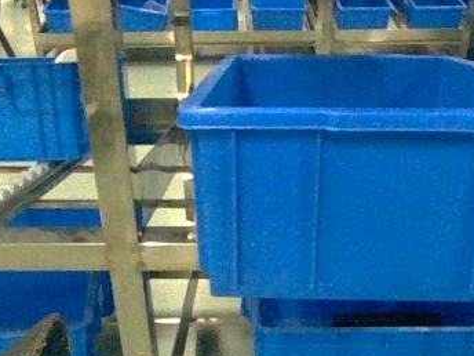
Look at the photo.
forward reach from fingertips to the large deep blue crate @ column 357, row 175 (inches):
12.9
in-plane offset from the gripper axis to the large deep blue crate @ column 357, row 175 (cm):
right: 7.5; down: 13.7
